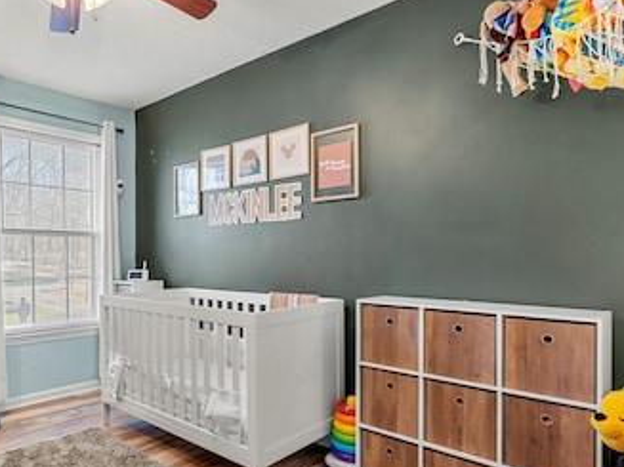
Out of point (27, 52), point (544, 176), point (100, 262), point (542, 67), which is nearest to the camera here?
point (542, 67)

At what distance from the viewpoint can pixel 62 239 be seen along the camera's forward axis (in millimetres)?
3358

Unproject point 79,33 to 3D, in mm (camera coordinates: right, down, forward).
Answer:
(-1368, -1154, 2554)

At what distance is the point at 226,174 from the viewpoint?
3280mm

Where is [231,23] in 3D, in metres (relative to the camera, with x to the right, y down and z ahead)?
(-0.49, -1.17, 2.68)

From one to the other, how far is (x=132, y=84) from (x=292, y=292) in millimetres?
1999

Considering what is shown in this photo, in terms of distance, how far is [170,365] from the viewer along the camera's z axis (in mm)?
2343

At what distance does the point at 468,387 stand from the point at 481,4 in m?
1.72

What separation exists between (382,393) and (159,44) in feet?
7.80

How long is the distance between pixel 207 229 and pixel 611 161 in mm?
2357

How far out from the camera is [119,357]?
260 cm

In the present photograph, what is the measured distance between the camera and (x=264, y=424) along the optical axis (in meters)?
2.04

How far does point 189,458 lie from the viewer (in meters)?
2.36

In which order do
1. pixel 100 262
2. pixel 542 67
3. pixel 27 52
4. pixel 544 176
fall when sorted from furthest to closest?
pixel 100 262 > pixel 27 52 > pixel 544 176 > pixel 542 67

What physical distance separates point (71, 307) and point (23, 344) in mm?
481

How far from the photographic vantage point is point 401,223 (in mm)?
2567

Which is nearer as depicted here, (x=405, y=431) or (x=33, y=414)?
(x=405, y=431)

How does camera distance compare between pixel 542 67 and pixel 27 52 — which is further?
pixel 27 52

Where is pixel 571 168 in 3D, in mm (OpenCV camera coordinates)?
(1008, -243, 2173)

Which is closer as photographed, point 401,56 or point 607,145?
point 607,145

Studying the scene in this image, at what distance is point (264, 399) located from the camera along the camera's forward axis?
6.71 ft

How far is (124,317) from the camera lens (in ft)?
8.45

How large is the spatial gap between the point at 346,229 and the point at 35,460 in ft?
7.05
